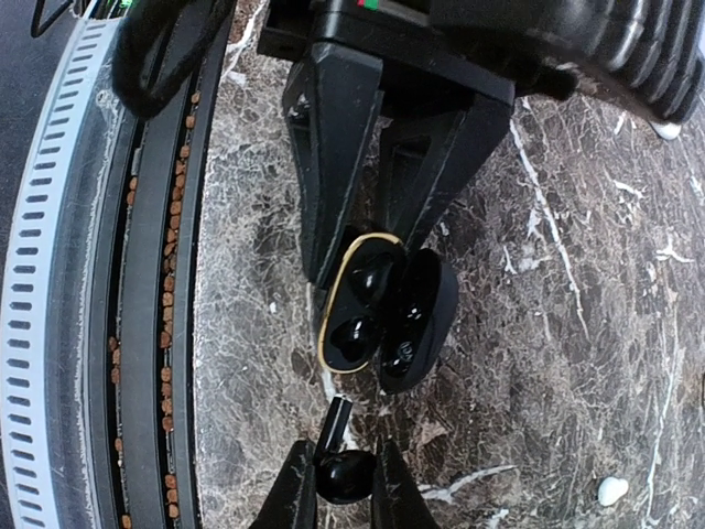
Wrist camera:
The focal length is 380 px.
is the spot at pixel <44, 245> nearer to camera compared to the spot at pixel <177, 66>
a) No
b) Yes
b
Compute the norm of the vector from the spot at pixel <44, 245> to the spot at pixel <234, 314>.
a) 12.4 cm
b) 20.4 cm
a
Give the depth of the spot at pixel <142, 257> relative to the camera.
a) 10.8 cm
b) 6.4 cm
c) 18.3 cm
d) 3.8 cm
c
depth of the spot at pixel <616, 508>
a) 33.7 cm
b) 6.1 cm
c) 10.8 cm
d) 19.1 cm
d
